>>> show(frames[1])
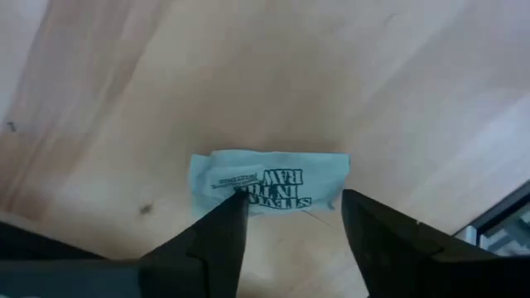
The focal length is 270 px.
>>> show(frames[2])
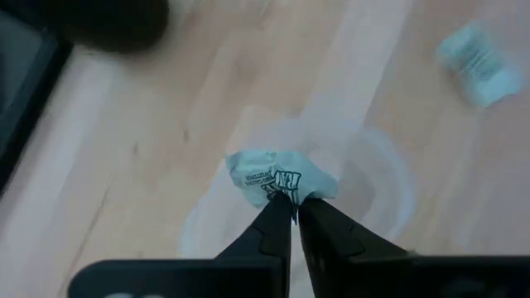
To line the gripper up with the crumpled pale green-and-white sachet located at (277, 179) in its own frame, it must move 10 mm up.
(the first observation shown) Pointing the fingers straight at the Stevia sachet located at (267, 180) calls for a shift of 10 mm to the left and 10 mm up.
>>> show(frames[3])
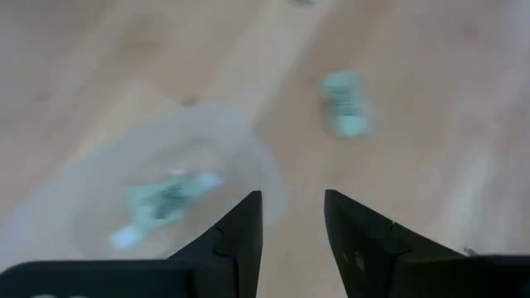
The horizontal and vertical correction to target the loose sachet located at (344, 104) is 61 mm to the right and 12 mm up.
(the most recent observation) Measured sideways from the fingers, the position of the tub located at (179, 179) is 76 mm to the left.
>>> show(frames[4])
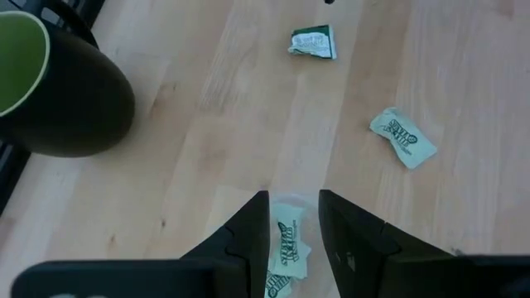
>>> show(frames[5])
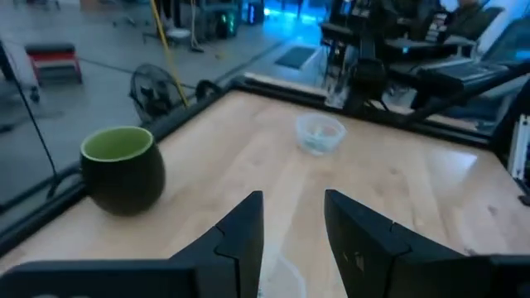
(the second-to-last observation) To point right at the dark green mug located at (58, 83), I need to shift 153 mm to the left and 38 mm up.
